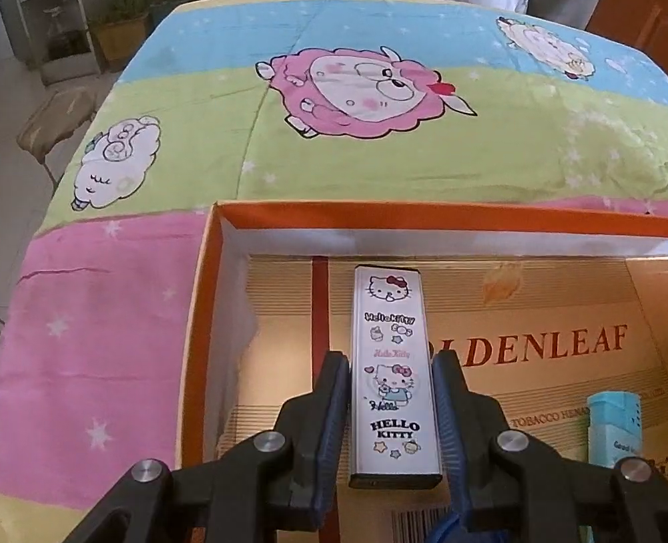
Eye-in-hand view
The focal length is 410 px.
<question>Tell me which of the box located at (x=536, y=214) and the spot at (x=382, y=517) sits nearer to the lens.</question>
<answer>spot at (x=382, y=517)</answer>
<question>How far from the white case located at (x=394, y=378) is the box located at (x=536, y=214)? Use centimeters.</question>
<answer>8.3</answer>
<question>Distance of the spot at (x=449, y=70) relative to the spot at (x=499, y=110)? Use centimeters.</question>
<answer>5.1</answer>
<question>Between the spot at (x=449, y=70) and the white case located at (x=394, y=378), which is further from where the shot was taken?</question>
<answer>spot at (x=449, y=70)</answer>
<question>Which is farther away in this picture, the spot at (x=470, y=521) or the spot at (x=499, y=110)?</question>
<answer>spot at (x=499, y=110)</answer>
<question>Give an estimate of the distance between the spot at (x=513, y=373) and the spot at (x=406, y=65). Use centimeters.</question>
<answer>21.4</answer>
<question>Work out whether the spot at (x=406, y=65) or the spot at (x=337, y=242) is the more distant one.</question>
<answer>spot at (x=406, y=65)</answer>
<question>how far is the spot at (x=382, y=517) from the spot at (x=337, y=242) in real life
Use centimeters.</question>
<answer>9.9</answer>
